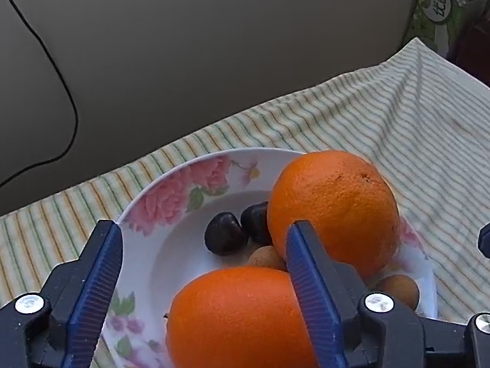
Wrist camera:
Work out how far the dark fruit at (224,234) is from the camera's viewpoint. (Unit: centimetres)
approx. 21.1 centimetres
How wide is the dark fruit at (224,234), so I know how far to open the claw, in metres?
approx. 0.023 metres
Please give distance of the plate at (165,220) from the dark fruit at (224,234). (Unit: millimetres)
approx. 34 millimetres
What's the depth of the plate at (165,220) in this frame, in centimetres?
approx. 21.3 centimetres
